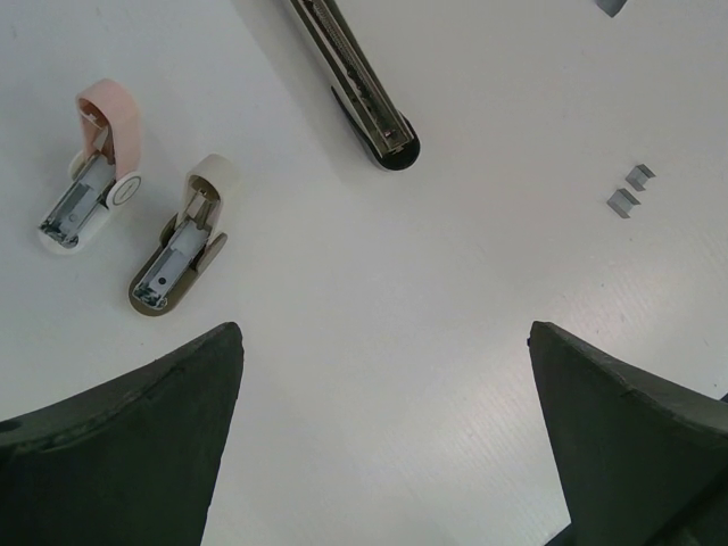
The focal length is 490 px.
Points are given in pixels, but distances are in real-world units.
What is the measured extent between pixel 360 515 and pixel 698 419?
0.913ft

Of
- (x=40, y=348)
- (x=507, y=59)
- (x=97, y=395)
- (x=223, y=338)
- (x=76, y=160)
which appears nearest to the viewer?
(x=97, y=395)

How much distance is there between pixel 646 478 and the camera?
0.263 ft

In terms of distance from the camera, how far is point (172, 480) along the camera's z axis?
0.10 metres

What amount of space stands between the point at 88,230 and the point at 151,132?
0.220ft

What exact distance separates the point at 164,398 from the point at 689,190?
36.2cm

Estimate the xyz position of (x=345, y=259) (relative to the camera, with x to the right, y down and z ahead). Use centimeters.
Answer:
(-1.1, -0.8, 30.7)

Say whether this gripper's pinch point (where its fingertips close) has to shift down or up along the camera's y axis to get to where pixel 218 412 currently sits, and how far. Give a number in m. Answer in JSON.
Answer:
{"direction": "down", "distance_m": 0.018}

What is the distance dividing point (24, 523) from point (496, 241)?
0.29m

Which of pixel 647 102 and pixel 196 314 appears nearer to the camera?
pixel 196 314

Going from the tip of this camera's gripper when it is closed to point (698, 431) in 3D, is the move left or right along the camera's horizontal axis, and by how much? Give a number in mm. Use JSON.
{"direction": "right", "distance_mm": 41}

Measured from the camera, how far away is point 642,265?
326 mm

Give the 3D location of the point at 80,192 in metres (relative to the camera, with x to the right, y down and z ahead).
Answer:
(-0.154, -0.044, 0.275)

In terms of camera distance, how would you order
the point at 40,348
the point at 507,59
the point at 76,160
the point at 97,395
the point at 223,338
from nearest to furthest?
the point at 97,395 → the point at 223,338 → the point at 76,160 → the point at 40,348 → the point at 507,59

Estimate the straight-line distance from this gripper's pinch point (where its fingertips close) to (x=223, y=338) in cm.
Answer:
4.7

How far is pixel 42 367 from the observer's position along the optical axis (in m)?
0.29

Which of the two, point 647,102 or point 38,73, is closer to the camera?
point 38,73

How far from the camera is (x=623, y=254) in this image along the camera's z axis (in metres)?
0.33

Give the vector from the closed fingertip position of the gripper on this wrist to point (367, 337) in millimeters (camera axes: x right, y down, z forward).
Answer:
(-4, 22, 160)

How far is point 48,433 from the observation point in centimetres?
7.1

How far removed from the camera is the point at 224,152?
0.30 metres

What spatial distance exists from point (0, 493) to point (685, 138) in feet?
1.30

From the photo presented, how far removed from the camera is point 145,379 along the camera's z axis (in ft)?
0.33

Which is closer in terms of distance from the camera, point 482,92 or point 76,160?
point 76,160

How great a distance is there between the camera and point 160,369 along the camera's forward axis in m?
0.11

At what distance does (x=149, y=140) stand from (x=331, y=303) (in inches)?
5.65

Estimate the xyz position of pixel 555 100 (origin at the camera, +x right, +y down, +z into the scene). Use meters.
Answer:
(0.127, -0.114, 0.318)
